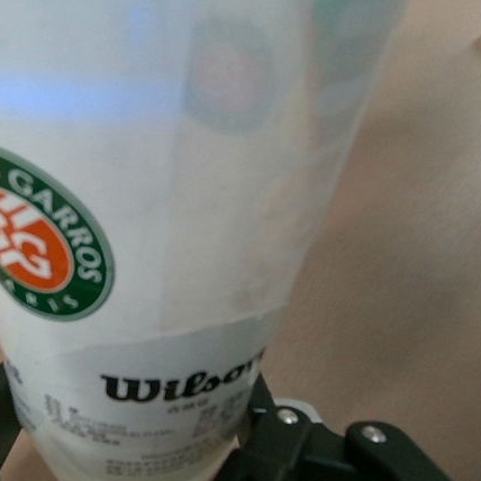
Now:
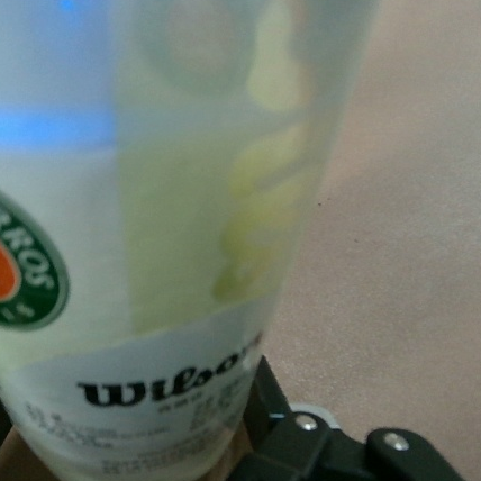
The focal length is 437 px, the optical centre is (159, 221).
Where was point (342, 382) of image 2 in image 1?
hidden
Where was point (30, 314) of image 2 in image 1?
moved
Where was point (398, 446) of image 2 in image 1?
on the gripper
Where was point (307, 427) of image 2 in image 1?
on the gripper
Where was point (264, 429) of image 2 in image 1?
on the gripper
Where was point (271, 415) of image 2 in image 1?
on the gripper
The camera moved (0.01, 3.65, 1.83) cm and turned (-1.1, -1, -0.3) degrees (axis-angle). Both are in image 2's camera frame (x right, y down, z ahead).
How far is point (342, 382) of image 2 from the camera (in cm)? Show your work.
Match in image 1: hidden, so can't triangulate
Depth ≈ 15.9 cm
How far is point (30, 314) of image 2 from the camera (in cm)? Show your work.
Match in image 1: it moved, so can't triangulate
Depth ≈ 7.2 cm
